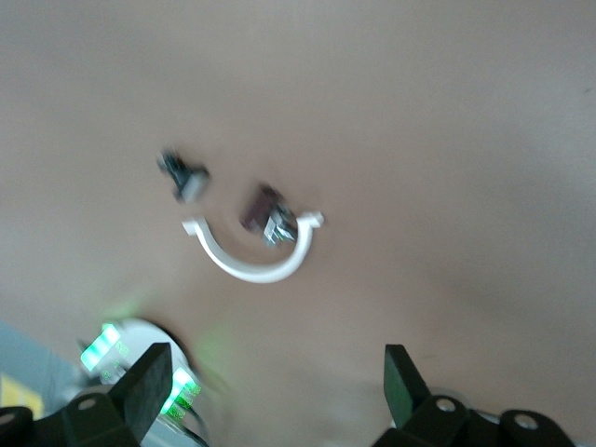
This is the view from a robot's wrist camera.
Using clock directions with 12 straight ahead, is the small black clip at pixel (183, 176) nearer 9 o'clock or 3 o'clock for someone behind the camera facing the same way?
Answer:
9 o'clock
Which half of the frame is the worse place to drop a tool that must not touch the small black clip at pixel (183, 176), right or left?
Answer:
Left
